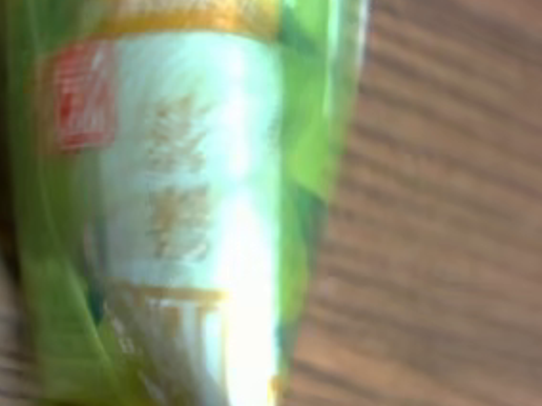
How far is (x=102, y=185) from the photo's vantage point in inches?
3.40

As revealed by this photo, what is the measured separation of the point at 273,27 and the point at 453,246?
0.12 m

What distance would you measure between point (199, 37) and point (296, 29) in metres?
0.02

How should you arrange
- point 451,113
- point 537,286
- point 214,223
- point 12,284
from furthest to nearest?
point 537,286 > point 451,113 > point 12,284 > point 214,223

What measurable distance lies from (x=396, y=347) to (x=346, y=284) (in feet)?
0.09

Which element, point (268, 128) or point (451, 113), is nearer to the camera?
point (268, 128)

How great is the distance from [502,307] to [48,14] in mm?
164

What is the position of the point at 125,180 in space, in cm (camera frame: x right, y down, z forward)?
(-2.0, -0.3, 8.5)

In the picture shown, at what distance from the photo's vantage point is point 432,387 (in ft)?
0.62

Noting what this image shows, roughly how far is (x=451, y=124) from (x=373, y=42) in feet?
0.12

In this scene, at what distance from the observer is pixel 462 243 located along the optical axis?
0.19 meters

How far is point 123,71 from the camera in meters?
0.09

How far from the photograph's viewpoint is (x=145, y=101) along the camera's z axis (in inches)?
3.36

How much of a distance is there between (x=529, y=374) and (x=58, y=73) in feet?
0.61

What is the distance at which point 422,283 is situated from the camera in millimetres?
184

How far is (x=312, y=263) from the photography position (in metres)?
0.16

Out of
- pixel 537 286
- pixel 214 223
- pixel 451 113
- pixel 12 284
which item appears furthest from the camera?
pixel 537 286

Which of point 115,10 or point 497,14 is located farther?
point 497,14

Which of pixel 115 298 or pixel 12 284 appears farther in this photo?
pixel 12 284

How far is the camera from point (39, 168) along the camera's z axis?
9.6 cm

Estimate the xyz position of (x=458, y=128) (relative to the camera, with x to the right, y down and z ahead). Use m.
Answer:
(0.053, -0.021, 0.187)

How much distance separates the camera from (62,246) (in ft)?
0.31

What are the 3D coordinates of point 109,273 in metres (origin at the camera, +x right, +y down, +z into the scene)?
(-0.023, 0.010, 0.086)
